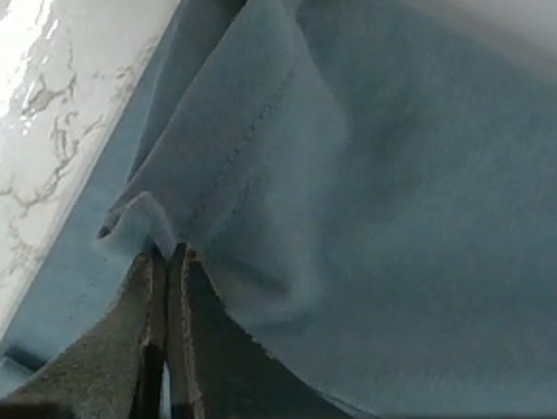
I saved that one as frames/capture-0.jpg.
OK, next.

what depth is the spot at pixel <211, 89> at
About 7.2in from the camera.
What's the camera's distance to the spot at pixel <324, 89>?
Around 7.9in.
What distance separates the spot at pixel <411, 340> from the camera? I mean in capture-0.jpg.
Around 9.2in.
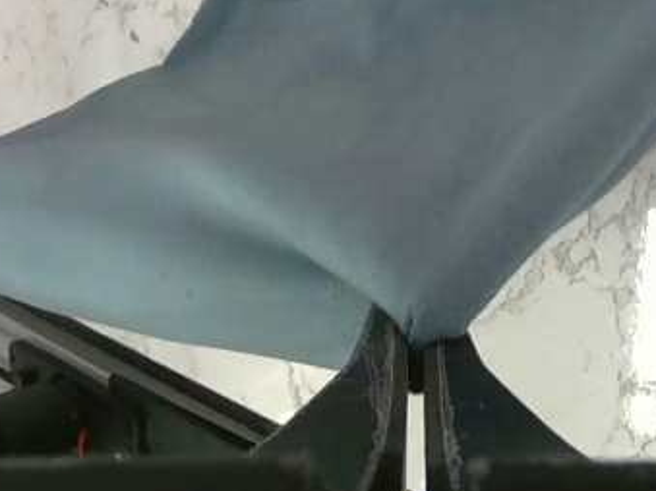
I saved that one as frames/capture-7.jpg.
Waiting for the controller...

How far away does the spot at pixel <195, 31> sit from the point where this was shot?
Maybe 15.7in.
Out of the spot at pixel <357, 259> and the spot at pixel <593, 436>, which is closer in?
The spot at pixel <357, 259>, it seems.
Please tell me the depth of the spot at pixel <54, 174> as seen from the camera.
10.1in from the camera.
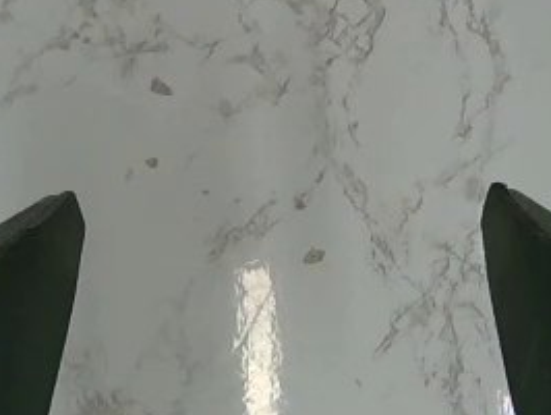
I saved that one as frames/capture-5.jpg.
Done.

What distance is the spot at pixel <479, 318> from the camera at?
The spot at pixel <479, 318> sits about 16.1in away.
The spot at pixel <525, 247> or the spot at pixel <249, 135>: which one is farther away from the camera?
I'd go with the spot at pixel <249, 135>.
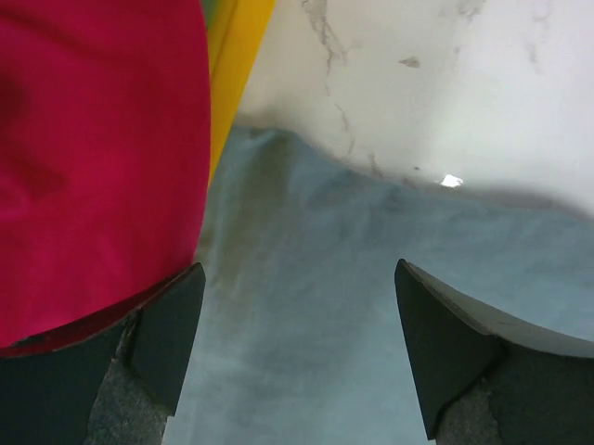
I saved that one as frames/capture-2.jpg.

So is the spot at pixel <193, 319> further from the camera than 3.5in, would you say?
yes
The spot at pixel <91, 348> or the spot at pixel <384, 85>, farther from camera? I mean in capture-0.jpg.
The spot at pixel <384, 85> is the farther one.
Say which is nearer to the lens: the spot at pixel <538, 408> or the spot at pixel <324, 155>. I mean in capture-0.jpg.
The spot at pixel <324, 155> is in front.
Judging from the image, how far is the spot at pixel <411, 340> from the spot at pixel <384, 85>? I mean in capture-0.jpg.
About 3.1in apart.
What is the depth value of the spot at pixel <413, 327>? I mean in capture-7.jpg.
4.8in or so.
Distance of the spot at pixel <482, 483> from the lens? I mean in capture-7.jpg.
Maybe 1.4in.
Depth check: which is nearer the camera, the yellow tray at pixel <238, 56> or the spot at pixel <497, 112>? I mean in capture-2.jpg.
The yellow tray at pixel <238, 56>, by the look of it.
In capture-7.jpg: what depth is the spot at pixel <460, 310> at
5.2in or so.
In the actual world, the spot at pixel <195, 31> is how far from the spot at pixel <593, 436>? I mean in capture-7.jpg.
Estimated: 10.9in.
